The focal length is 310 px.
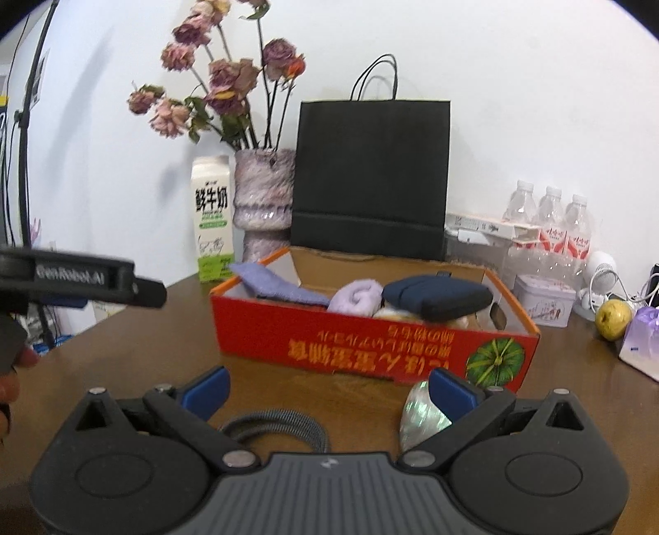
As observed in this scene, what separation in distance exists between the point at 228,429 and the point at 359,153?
41.8 centimetres

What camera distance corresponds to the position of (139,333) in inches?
13.74

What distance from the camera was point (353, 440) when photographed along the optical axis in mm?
215

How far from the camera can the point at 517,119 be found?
0.420 meters

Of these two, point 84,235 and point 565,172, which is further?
point 84,235

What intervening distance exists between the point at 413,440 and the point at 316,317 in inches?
5.44

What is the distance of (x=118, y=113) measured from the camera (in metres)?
0.668

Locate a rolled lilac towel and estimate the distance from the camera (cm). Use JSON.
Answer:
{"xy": [356, 297], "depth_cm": 33.4}

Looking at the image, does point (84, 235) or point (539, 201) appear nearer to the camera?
point (539, 201)

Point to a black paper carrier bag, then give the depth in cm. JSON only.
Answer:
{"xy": [371, 177], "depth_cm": 44.8}

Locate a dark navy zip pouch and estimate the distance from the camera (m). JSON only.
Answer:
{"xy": [439, 297], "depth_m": 0.237}

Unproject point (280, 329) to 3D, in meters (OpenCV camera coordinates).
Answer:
(-0.047, 0.031, 0.288)

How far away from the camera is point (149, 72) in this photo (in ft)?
1.944

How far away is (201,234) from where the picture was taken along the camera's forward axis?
50.9 centimetres

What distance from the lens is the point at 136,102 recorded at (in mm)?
423

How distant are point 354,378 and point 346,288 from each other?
10.3 cm

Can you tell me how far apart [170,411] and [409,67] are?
63.2cm

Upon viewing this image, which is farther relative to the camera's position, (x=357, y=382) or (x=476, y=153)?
(x=476, y=153)

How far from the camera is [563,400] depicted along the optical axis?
0.229 feet

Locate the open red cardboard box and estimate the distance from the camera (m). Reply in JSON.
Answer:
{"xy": [371, 350], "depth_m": 0.273}

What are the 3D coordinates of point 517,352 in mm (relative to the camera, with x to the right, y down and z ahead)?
(171, 51, 238)

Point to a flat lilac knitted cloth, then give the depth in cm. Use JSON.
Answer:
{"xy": [280, 288], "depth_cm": 33.6}
